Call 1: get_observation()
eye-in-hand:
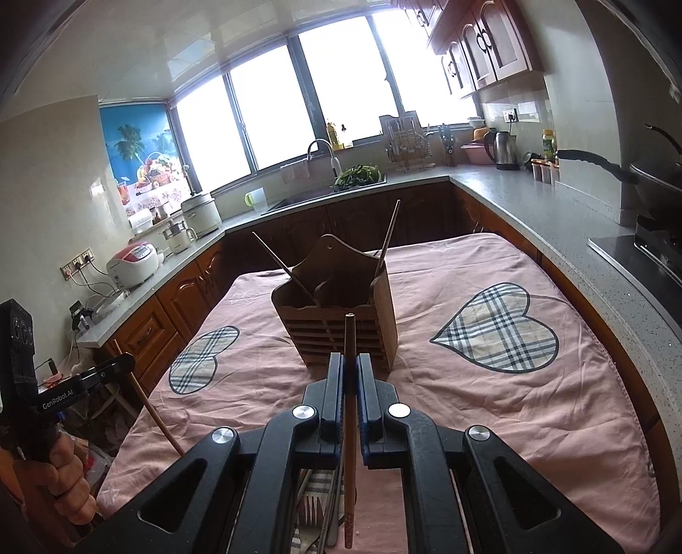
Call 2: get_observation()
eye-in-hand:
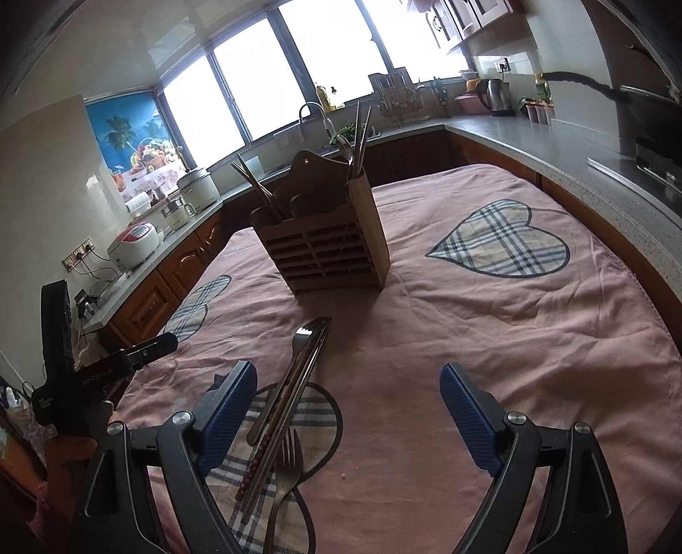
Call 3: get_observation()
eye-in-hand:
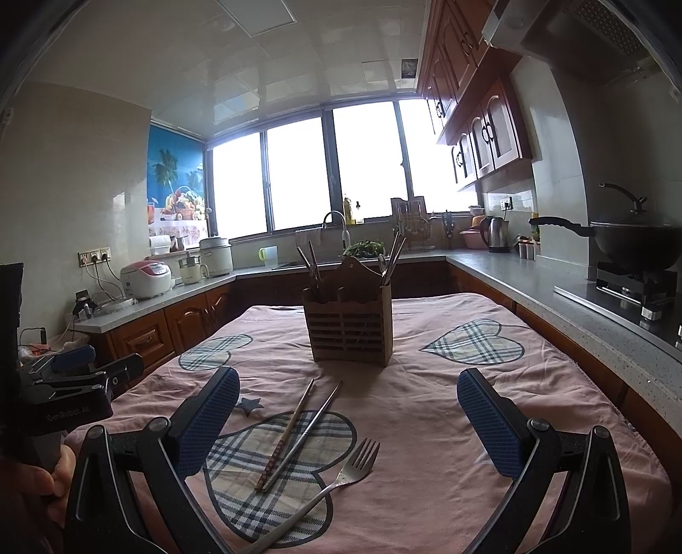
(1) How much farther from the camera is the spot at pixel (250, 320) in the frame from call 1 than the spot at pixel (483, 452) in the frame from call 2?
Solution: 50.4 cm
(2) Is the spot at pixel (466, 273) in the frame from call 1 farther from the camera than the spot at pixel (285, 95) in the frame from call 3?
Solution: Nope
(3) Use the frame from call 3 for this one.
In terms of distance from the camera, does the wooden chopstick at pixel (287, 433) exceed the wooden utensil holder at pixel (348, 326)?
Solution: Nope
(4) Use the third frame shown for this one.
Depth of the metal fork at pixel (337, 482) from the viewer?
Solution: Roughly 20.8 cm
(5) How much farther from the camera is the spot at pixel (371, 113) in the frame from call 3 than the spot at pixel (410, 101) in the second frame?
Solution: 74.4 cm
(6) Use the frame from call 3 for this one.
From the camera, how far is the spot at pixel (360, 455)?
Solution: Roughly 24.4 cm
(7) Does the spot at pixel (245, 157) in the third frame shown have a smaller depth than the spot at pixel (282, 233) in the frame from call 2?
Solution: Nope
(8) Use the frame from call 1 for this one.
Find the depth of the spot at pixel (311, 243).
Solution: Roughly 155.6 cm
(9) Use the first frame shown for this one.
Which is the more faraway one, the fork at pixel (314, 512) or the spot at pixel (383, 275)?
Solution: The spot at pixel (383, 275)
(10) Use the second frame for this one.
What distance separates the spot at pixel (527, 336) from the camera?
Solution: Roughly 18.8 cm
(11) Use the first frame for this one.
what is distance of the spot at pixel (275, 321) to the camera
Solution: Roughly 54.3 cm
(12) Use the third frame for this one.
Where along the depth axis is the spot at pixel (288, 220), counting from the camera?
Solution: Roughly 239.6 cm
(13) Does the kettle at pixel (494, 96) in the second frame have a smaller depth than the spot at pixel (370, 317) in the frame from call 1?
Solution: Nope
